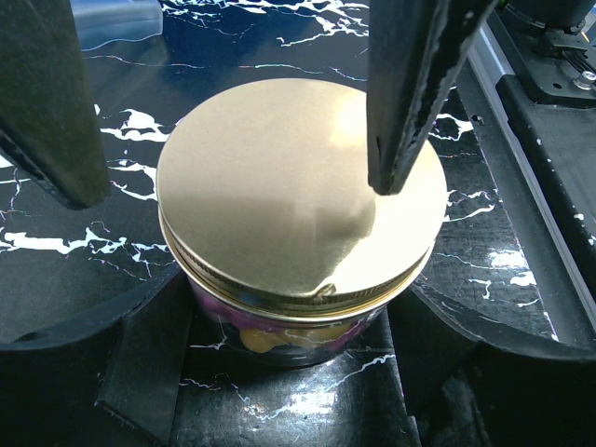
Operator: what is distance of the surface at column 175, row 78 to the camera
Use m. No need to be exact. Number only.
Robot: 0.22
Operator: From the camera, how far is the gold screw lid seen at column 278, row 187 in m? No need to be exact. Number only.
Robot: 0.10
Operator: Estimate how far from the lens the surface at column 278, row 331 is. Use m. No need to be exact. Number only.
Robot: 0.10
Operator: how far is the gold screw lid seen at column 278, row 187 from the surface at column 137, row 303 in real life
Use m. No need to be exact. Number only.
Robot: 0.05
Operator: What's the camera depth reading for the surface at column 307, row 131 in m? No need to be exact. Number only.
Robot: 0.11
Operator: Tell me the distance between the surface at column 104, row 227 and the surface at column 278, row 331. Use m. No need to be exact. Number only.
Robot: 0.11
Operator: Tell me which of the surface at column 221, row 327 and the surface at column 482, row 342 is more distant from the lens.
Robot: surface at column 221, row 327
